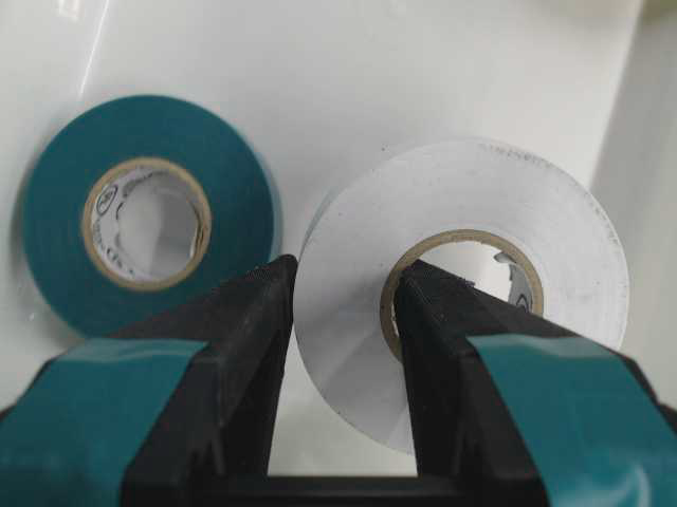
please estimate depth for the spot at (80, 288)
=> about 7.4 inches
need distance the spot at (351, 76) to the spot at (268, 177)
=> about 1.6 inches
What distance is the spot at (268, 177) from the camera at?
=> about 7.5 inches
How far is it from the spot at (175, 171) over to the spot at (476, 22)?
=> about 3.9 inches
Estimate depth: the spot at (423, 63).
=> about 7.9 inches
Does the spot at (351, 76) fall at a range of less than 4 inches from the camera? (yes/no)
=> no
